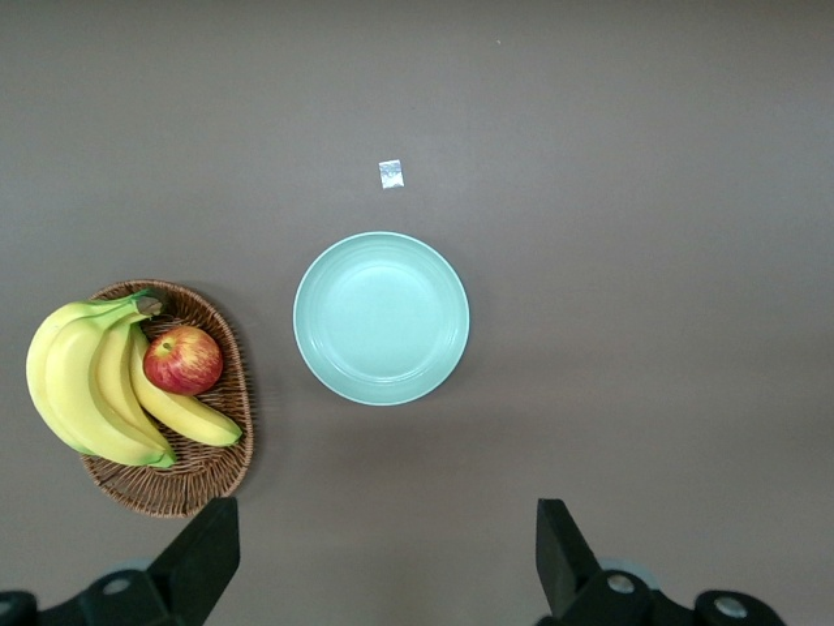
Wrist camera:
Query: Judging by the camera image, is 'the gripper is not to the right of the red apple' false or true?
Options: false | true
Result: false
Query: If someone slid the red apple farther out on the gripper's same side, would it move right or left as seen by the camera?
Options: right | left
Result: left
